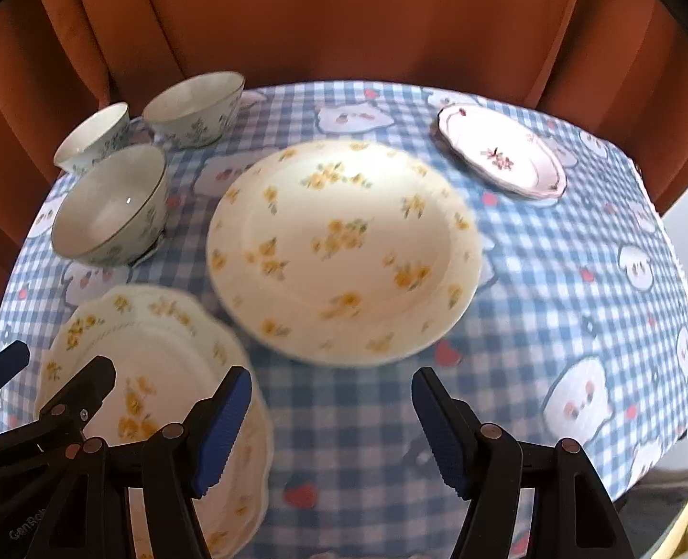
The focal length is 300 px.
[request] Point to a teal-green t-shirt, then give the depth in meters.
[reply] I don't see any teal-green t-shirt in this image.
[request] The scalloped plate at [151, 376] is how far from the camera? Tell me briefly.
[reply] The scalloped plate at [151, 376] sits about 0.175 m away.
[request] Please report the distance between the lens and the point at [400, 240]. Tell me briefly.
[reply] It's roughly 0.237 m from the lens.
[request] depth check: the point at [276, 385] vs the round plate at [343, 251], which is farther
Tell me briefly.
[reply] I'd go with the round plate at [343, 251].
